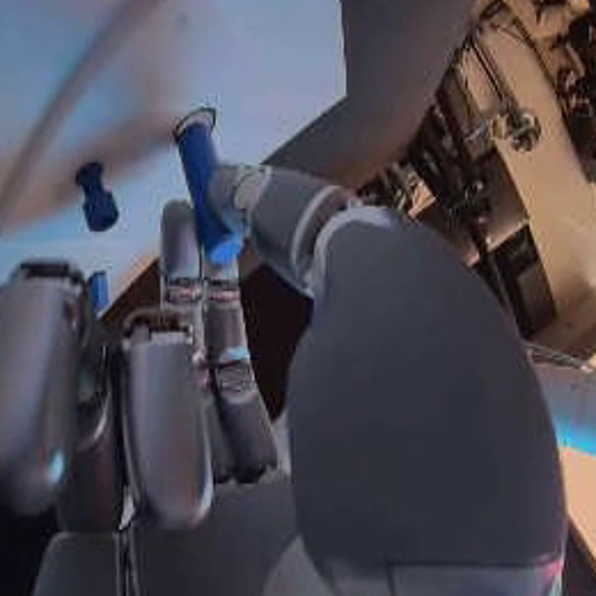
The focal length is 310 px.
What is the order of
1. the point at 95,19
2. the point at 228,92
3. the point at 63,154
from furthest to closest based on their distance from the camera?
the point at 228,92 → the point at 63,154 → the point at 95,19

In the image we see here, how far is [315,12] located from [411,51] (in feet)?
0.44

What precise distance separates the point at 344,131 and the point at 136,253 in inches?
8.39

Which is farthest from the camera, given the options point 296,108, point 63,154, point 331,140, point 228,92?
point 331,140

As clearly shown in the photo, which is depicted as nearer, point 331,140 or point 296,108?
point 296,108

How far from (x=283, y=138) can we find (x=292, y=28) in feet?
0.32

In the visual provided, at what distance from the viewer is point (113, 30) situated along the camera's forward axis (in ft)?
0.23

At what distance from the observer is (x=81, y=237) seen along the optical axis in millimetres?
139

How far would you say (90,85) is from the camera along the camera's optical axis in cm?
7.7

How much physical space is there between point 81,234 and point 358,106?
231mm

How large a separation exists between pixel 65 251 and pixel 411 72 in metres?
0.29

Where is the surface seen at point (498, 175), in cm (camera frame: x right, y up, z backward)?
(88.2, 43.0, -115.5)

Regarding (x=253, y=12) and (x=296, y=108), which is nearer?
(x=253, y=12)

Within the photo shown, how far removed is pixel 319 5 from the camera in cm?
11.7

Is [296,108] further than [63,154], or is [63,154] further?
[296,108]

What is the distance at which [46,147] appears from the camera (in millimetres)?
81

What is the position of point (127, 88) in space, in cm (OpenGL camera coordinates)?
(-5.9, 5.9, -8.8)

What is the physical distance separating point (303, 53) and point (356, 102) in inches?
4.44

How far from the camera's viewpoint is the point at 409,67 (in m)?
0.24

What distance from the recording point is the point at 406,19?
165mm

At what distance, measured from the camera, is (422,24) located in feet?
0.59

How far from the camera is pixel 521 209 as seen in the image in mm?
1158

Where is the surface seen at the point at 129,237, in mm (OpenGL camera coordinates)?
(-111, 32, -183)
